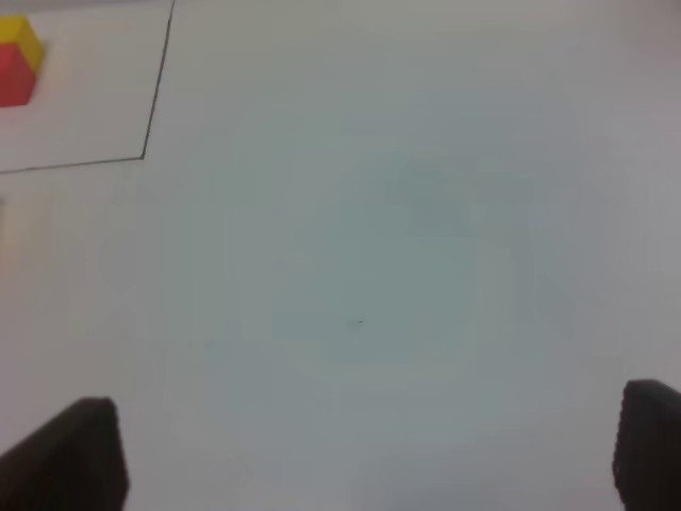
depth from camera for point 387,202 Point 387,202 sits about 48.8cm away.
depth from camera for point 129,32 Point 129,32 sits about 64.6cm away.
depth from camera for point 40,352 Point 40,352 sits about 43.9cm away.
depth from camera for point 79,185 Point 79,185 sits about 52.8cm away.
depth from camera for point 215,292 Point 215,292 sits about 45.5cm away.
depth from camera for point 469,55 Point 469,55 sits about 57.8cm away.
